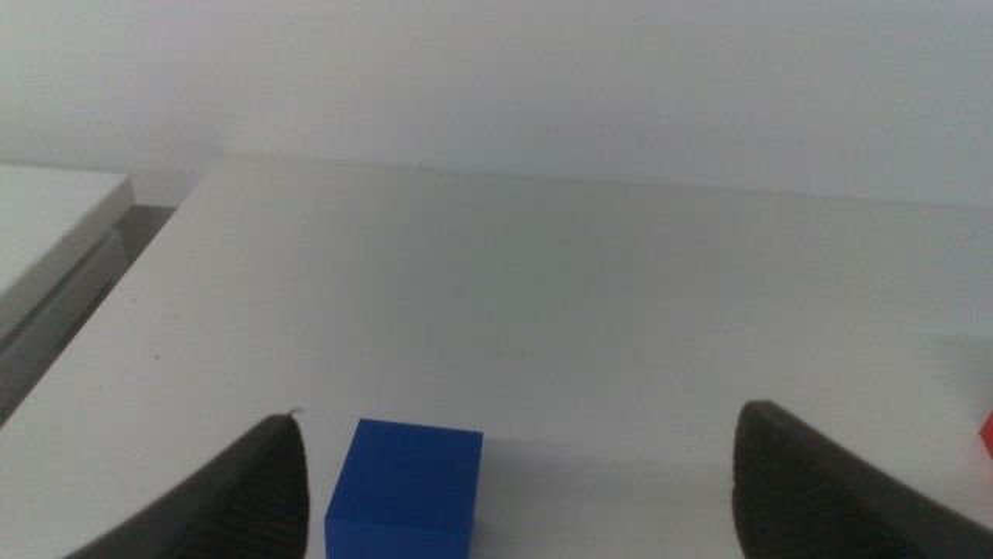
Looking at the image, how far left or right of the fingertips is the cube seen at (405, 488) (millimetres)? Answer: 38mm left or so.
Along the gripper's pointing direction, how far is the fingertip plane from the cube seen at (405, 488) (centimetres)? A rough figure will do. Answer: 11cm or so.
